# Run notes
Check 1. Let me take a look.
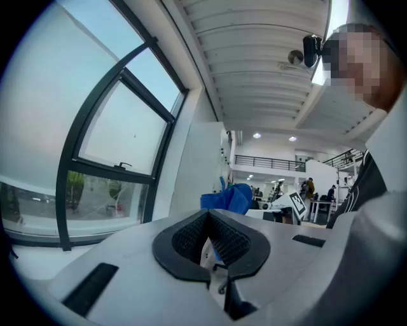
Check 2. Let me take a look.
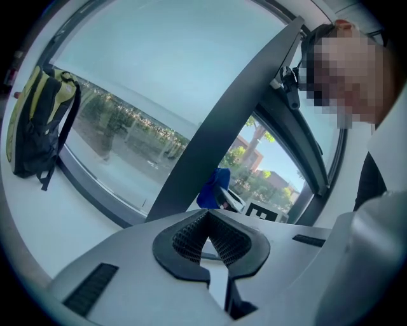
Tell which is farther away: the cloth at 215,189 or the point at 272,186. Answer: point at 272,186
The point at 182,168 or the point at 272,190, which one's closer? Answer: point at 182,168
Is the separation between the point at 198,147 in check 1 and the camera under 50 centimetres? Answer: No
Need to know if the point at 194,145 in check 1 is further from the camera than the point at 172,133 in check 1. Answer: No
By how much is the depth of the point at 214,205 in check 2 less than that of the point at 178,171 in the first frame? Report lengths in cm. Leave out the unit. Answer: 77.5
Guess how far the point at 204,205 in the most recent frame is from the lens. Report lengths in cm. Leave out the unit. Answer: 26.5
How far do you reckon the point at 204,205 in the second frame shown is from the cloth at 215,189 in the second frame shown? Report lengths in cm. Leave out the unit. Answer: 6.0
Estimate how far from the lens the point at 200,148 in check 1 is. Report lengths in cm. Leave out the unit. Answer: 100.6
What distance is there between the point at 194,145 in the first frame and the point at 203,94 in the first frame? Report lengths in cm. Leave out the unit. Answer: 96.5
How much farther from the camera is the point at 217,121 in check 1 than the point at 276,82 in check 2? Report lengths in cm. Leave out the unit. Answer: 201.9
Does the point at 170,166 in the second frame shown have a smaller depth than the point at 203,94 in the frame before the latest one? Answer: Yes
